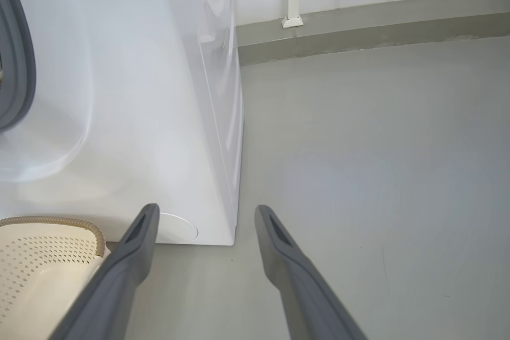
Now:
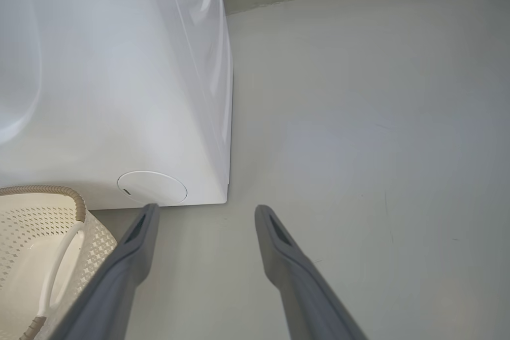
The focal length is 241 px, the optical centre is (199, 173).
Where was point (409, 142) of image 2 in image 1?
[404, 199]
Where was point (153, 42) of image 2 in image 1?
[188, 117]
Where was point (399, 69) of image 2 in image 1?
[395, 130]
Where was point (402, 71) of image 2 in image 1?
[397, 132]
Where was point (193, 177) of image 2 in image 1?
[205, 220]
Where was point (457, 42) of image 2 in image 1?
[448, 108]
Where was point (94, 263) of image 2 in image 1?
hidden
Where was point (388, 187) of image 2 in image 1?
[383, 241]
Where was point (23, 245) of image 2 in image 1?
[34, 270]
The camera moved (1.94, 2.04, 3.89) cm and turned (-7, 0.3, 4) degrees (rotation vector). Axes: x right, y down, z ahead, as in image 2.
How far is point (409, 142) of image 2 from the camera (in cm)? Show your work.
Match in image 1: (404, 199)
Lens distortion: too large to triangulate
Estimated depth ~ 38.5 cm
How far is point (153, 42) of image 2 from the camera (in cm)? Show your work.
Match in image 1: (188, 117)
Lens distortion: small
With the camera's turn undone = (188, 117) rotated by (7, -0.3, -4) degrees = (181, 86)
Parallax in y = 86 - 42 = 44 px
Pixels from centre = 86 - 173 = -87 px
Depth = (focal length * move down - pixels from centre * move ahead) / parallax = (241 * 2.04 - (-87) * 3.89) / 44 = (491.64 - (-338.43)) / 44 = 830.07 / 44 = 18.9 cm
